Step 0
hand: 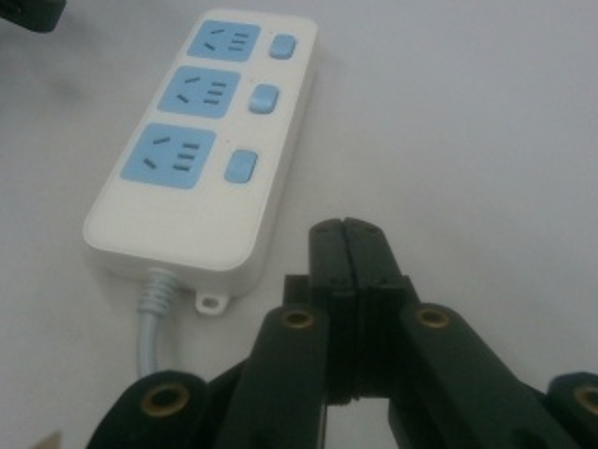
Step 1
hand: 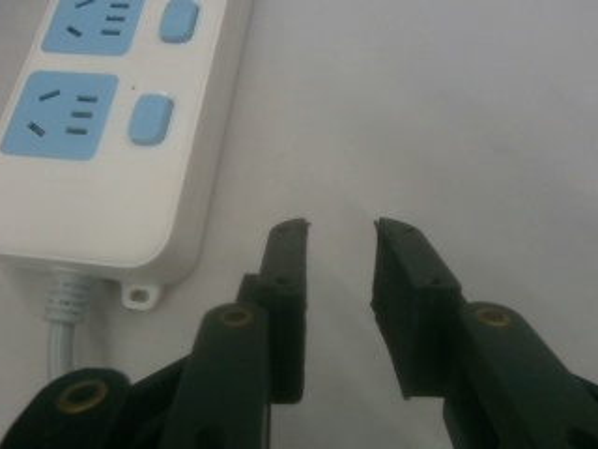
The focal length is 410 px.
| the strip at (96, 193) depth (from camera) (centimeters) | 12.9 |
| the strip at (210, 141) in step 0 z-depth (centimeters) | 18.5 |
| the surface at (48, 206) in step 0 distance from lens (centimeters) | 20.2 |
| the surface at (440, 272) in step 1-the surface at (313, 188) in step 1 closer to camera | surface at (440, 272) in step 1 |
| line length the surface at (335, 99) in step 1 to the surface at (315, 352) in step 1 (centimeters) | 10.0 |
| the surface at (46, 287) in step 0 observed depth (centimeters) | 18.0 |
